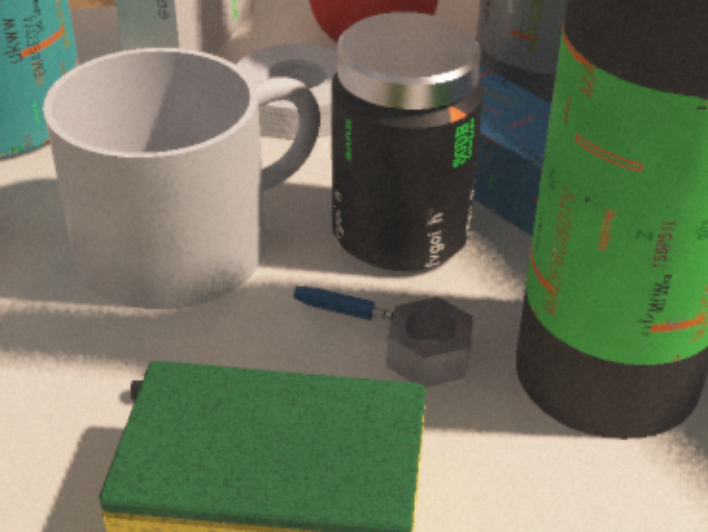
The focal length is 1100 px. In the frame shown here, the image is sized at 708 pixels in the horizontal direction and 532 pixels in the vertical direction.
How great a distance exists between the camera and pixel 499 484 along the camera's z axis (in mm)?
396

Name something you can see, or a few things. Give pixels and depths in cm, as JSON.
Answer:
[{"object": "mug", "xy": [173, 198], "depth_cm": 43.4}, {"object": "plug", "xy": [340, 302], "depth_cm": 46.2}]

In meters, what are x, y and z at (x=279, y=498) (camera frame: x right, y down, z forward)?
(-0.023, 0.073, 0.346)

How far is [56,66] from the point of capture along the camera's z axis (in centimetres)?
54.2

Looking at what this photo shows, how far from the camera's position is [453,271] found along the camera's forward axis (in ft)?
1.61

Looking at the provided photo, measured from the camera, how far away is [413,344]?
0.43m

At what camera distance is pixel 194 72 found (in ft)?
1.60

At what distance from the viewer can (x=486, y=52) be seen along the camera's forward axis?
0.56 m

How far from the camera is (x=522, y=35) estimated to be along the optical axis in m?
0.54

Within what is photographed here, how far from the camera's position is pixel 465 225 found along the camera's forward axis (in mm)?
486
